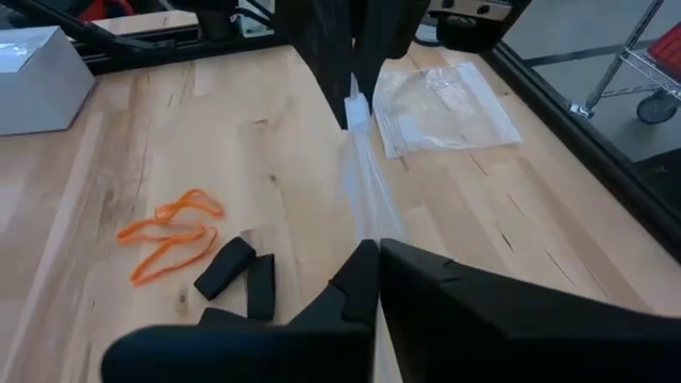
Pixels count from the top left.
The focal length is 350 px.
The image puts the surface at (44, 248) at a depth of 31.5 centimeters.
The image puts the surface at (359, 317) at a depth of 6.1 centimeters.
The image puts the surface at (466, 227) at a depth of 31.7 centimeters.
